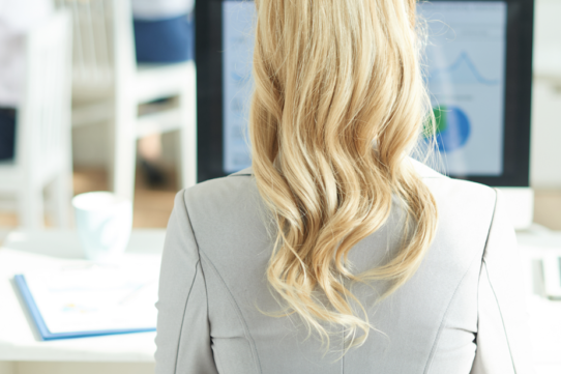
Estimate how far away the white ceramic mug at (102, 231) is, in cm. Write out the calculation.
Opposite edges: (102, 191), (102, 262)
Actual span ≈ 10.3 cm
Span in pixels = 262 − 191 = 71 px
Focal length ≈ 900 px
Distance = focal length × actual span ÷ span in pixels = 900 × 10.3 ÷ 71 = 130.6 cm
